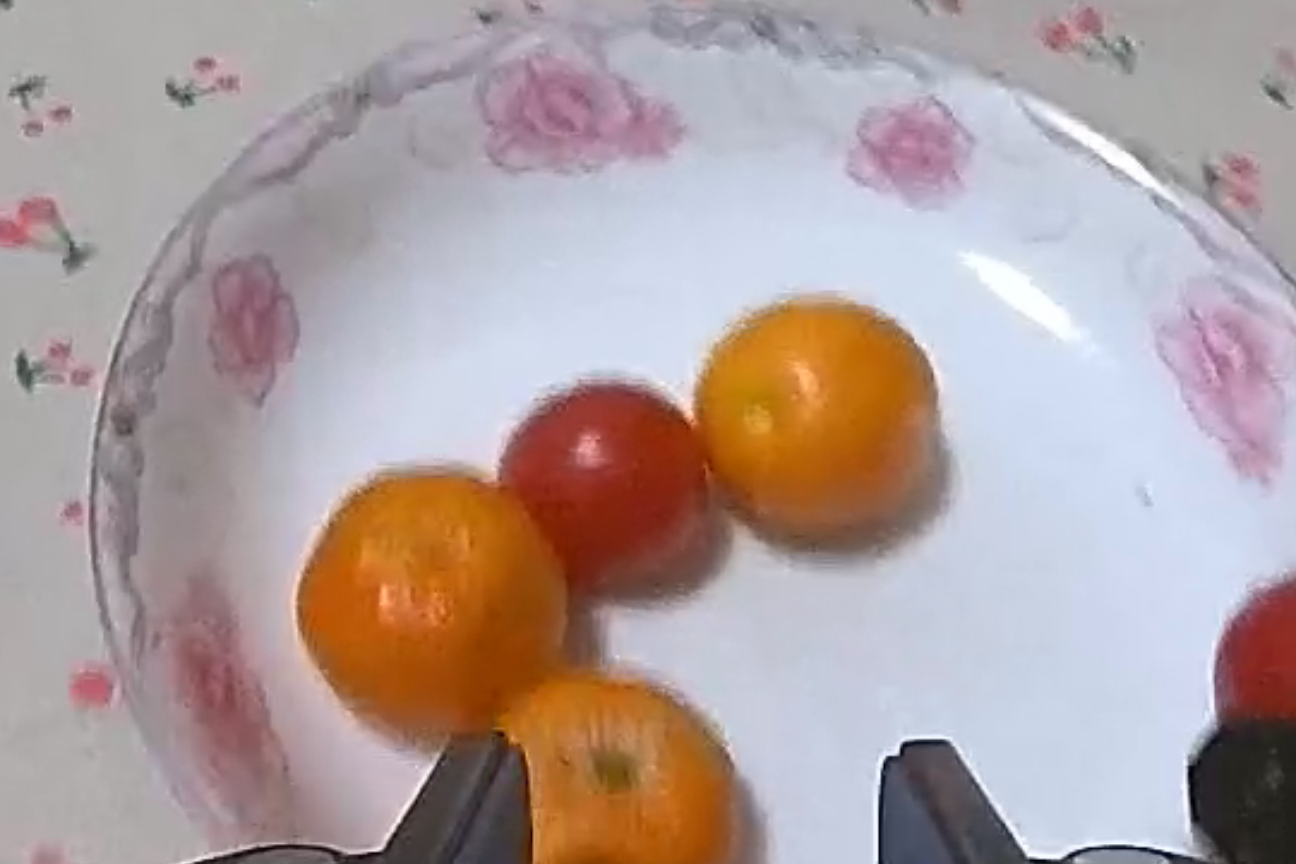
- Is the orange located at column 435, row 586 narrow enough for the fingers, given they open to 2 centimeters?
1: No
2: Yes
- 1
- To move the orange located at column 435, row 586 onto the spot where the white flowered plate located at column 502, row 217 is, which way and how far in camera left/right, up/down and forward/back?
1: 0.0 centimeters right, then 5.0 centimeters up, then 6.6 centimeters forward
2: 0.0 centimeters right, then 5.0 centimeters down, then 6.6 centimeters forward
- 1
